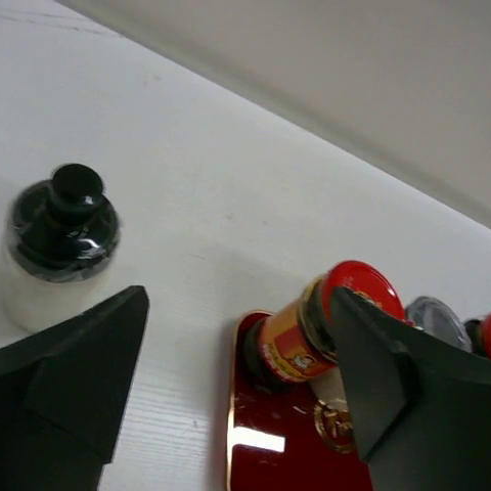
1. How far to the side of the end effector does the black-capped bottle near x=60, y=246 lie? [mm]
left by 92mm
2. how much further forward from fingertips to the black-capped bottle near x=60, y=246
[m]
0.050m
